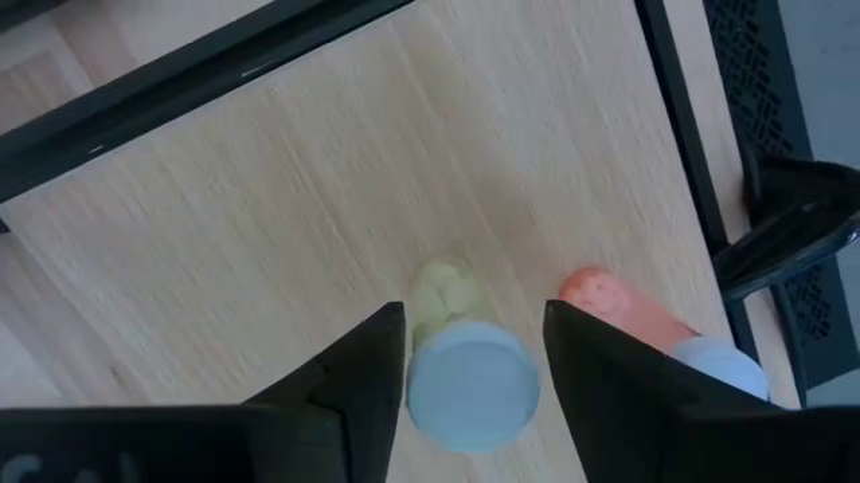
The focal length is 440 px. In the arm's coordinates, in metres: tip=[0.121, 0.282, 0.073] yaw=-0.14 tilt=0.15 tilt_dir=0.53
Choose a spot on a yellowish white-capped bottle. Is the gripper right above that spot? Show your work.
Yellowish white-capped bottle: pixel (462, 369)
Going straight down, the gripper lands at: (474, 321)
Offset right in the image ≈ -0.007 m
Offset up in the image ≈ 0.001 m
Image right, in the arm's axes = (cos(yaw), sin(yaw)) = (cos(-0.14), sin(-0.14)) = (0.990, -0.140)
Image up, in the arm's axes = (-sin(yaw), cos(yaw)) = (0.140, 0.990)
Move = offset right × image right + offset up × image up = -0.007 × (0.990, -0.140) + 0.001 × (0.140, 0.990) = (-0.007, 0.002) m
Target = tip + move = (0.121, 0.282) + (-0.007, 0.002) = (0.114, 0.284) m
Length of the move = √((-0.007)² + 0.002²) = 0.007 m
Lined up (within 0.02 m)? 0.007 < 0.02, so yes
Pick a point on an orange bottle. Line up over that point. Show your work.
Orange bottle: pixel (632, 315)
Going straight down, the gripper lands at: (474, 321)
Offset right in the image ≈ 0.058 m
Offset up in the image ≈ -0.013 m
Image right, in the arm's axes = (cos(yaw), sin(yaw)) = (cos(-0.14), sin(-0.14)) = (0.990, -0.140)
Image up, in the arm's axes = (-sin(yaw), cos(yaw)) = (0.140, 0.990)
Move = offset right × image right + offset up × image up = 0.058 × (0.990, -0.140) + (-0.013) × (0.140, 0.990) = (0.056, -0.021) m
Target = tip + move = (0.121, 0.282) + (0.056, -0.021) = (0.177, 0.261) m
Length of the move = √(0.056² + (-0.021)²) = 0.060 m
Lined up already (within 0.02 m)? 0.060 ≥ 0.02, so no
